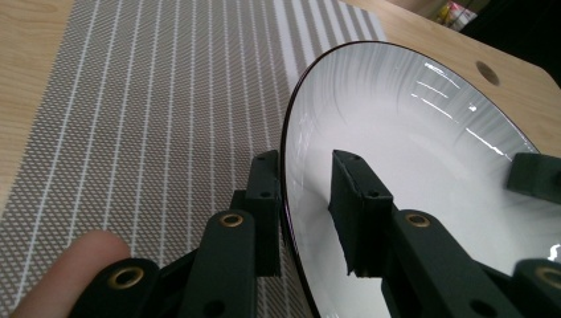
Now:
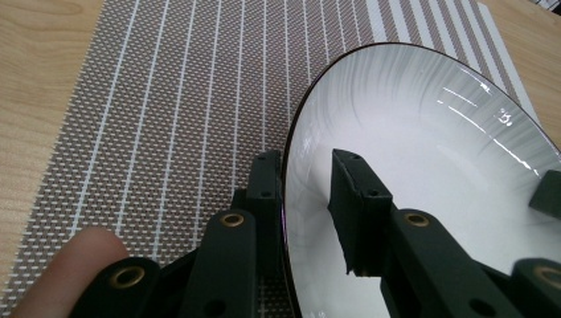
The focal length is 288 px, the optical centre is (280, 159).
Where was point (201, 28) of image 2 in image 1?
[146, 24]
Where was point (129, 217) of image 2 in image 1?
[97, 137]
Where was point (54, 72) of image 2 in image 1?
[39, 48]
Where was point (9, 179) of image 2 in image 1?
[15, 111]
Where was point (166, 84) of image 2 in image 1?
[120, 59]
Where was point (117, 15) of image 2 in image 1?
[82, 13]
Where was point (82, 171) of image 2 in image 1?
[64, 109]
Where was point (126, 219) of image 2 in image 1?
[96, 138]
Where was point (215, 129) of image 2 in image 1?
[156, 88]
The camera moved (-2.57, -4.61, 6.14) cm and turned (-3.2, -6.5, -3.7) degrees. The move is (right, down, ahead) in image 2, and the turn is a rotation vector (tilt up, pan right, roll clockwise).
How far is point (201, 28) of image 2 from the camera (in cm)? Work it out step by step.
Same point in image 1: (146, 24)
Lens distortion: small
With the camera's turn undone = (146, 24) rotated by (3.2, 6.5, 3.7) degrees = (190, 3)
Shift in y = 3 - 28 = -25 px
Pixels from centre = 3 - 159 = -156 px
Depth = (focal length × move down - pixels from centre × move ahead) / shift = (288 × (-4.61) - (-156) × 6.14) / (-25) = (-1327.68 - (-957.84)) / (-25) = -369.84 / (-25) = 14.8 cm
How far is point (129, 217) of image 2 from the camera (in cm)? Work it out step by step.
Same point in image 1: (97, 137)
Lens distortion: small
With the camera's turn undone = (97, 137) rotated by (3.2, 6.5, 3.7) degrees = (141, 112)
Shift in y = 112 - 217 = -105 px
Pixels from centre = 112 - 159 = -47 px
Depth = (focal length × move down - pixels from centre × move ahead) / shift = (288 × (-4.61) - (-47) × 6.14) / (-105) = (-1327.68 - (-288.58)) / (-105) = -1039.1 / (-105) = 9.9 cm
